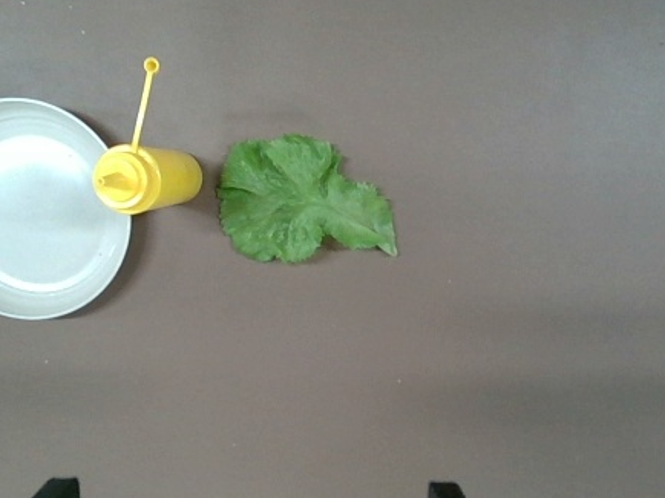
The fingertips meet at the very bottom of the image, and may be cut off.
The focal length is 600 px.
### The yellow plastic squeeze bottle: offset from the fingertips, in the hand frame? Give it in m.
left 0.091 m; up 0.099 m; forward 0.239 m

